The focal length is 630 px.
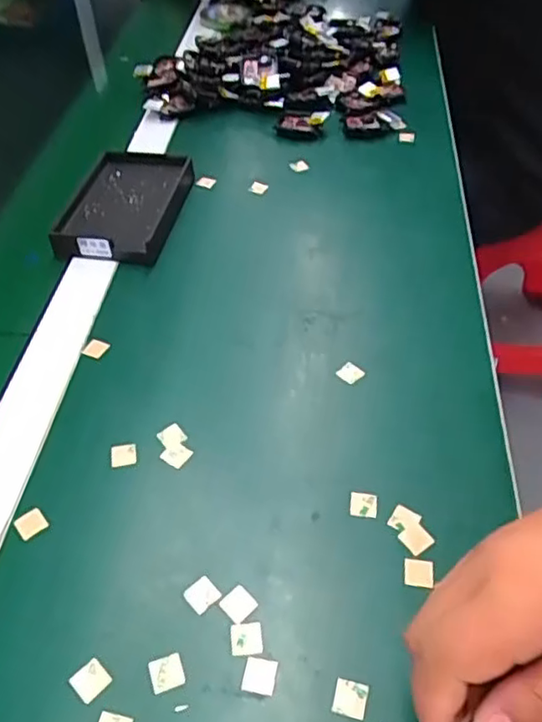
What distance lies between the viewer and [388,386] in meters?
0.437

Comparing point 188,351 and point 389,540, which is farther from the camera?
point 188,351

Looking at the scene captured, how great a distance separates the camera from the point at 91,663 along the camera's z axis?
31.6 centimetres

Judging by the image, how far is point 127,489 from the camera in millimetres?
385

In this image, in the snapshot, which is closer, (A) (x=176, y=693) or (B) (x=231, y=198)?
(A) (x=176, y=693)

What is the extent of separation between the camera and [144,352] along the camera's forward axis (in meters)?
0.459

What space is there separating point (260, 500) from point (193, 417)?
0.245ft

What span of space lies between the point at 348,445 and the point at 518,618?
7.40 inches

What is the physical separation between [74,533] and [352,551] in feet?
0.529

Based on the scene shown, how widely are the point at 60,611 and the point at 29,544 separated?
0.047 metres

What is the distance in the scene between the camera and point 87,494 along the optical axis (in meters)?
0.384

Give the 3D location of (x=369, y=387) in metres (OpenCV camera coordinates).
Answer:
(0.069, 0.019, 0.438)

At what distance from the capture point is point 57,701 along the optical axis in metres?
0.303

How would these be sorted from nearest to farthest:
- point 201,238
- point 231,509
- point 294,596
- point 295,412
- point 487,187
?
1. point 294,596
2. point 231,509
3. point 295,412
4. point 201,238
5. point 487,187

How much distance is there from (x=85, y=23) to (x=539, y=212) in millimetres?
1226

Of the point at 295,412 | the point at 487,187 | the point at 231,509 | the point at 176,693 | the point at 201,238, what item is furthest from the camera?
the point at 487,187

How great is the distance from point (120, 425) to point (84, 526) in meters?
0.072

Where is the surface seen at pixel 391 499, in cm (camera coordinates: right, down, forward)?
(7.2, 8.3, 37.4)

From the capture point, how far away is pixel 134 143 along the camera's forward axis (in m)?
0.705

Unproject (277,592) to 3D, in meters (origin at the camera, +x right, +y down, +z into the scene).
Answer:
(0.003, 0.126, 0.340)

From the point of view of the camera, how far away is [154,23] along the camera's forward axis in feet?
3.710

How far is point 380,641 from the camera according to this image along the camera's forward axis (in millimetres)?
320
